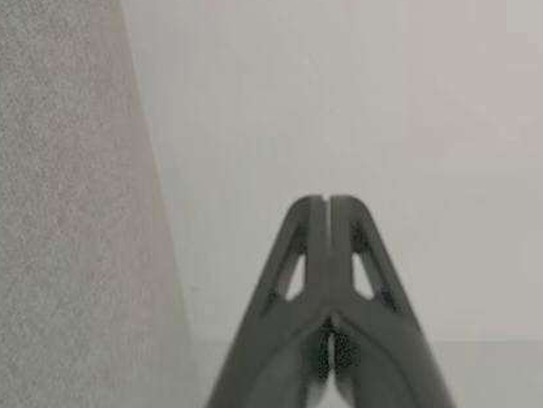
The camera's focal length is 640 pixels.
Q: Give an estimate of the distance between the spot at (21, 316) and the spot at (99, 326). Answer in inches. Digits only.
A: 3.6
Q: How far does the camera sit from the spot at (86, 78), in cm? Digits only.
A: 33.1
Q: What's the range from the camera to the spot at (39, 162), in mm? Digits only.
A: 286
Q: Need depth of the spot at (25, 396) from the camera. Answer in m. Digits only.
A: 0.286
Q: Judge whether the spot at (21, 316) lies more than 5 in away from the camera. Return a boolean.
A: true
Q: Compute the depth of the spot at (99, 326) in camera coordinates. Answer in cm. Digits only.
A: 36.5
